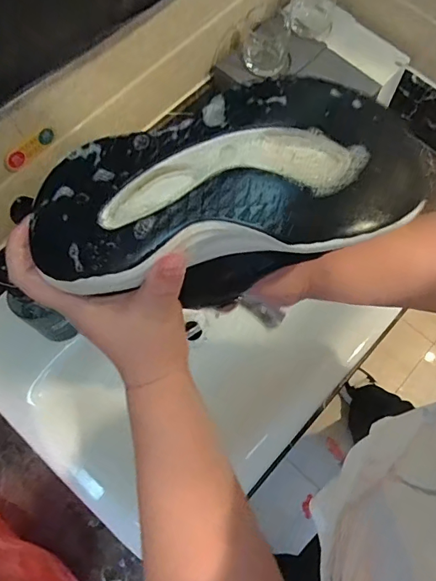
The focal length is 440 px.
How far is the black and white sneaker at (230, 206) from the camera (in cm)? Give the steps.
Edges: (36, 267), (405, 129)
Real span across the view ≈ 24.9 cm
Span in the image = √((405 − 36)² + (267 − 129)²) = 394 px
Distance = focal length × real span / span in the image = 440 × 24.9 / 394 = 27.8 cm
